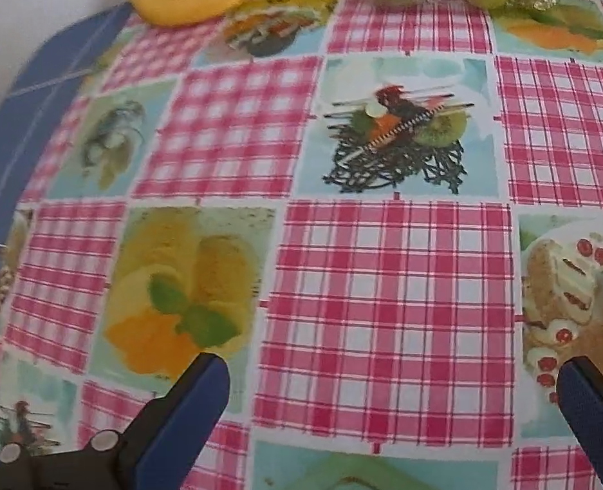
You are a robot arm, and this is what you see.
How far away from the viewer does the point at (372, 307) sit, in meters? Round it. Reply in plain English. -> Seen from the camera, the point at (372, 307) lies at a depth of 0.19 m.
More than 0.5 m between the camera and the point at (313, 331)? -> No
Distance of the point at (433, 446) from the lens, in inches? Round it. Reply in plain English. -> In camera coordinates, the point at (433, 446) has a depth of 6 in.
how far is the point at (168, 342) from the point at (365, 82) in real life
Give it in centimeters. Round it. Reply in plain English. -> Between the point at (365, 82) and the point at (168, 342), the distance is 21 cm.
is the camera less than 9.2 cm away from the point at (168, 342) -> No
